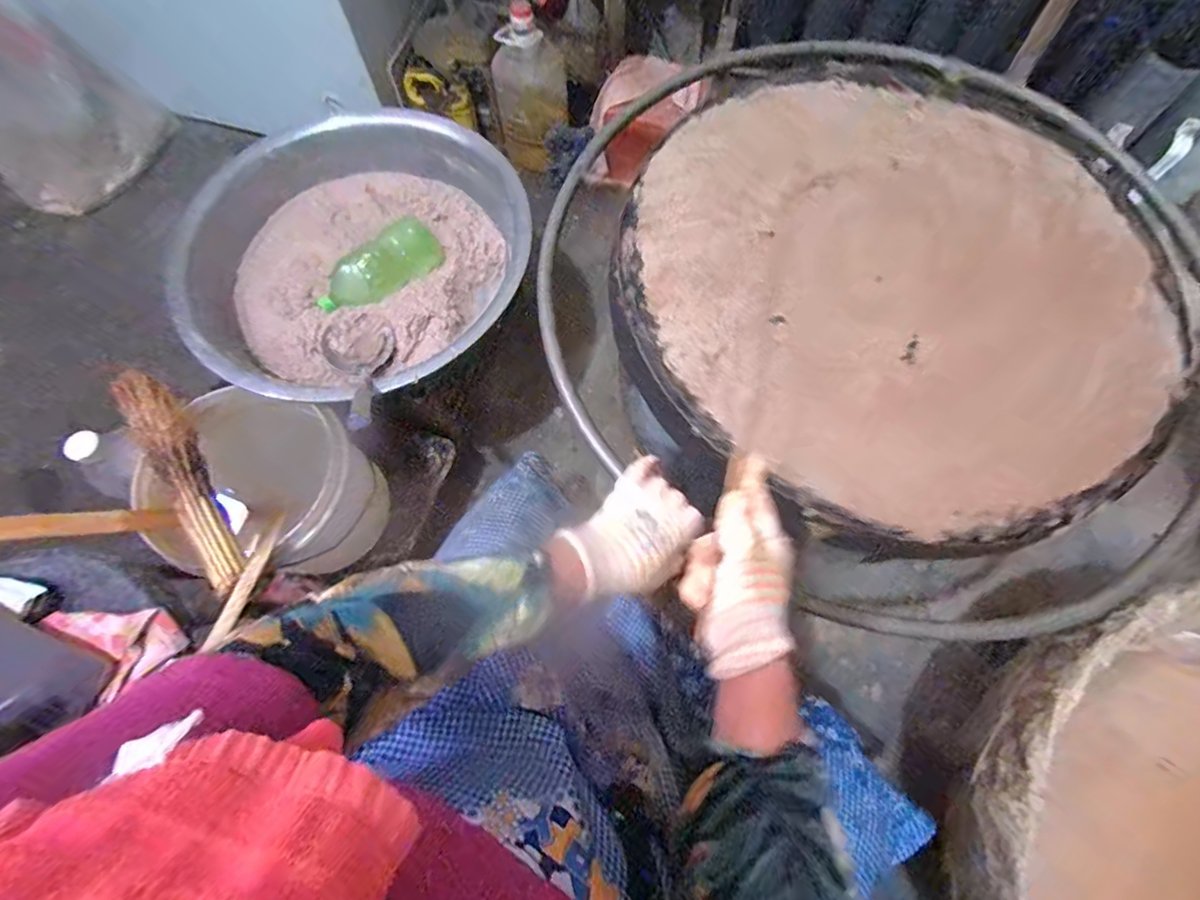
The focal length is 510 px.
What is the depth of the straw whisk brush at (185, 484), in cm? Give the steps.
Opposite edges: (124, 369), (238, 579)
True span across the line of sight ≈ 31.4 cm
Span in pixels = √((238 − 124)² + (579 − 369)²) = 239 px
Depth = focal length × true span / span in pixels = 510 × 31.4 / 239 = 67.0 cm
